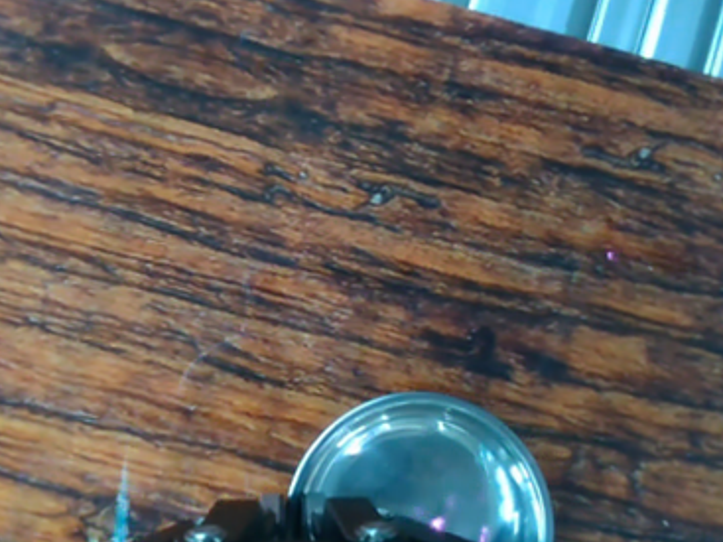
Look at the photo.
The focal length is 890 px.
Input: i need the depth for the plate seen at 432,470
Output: approximately 23.9 cm
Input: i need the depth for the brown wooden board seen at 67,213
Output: approximately 26.4 cm
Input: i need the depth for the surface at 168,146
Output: approximately 26.8 cm
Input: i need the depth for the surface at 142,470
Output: approximately 26.5 cm
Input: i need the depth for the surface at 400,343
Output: approximately 27.5 cm
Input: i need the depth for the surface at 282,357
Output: approximately 27.1 cm
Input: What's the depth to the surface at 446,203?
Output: approximately 27.8 cm
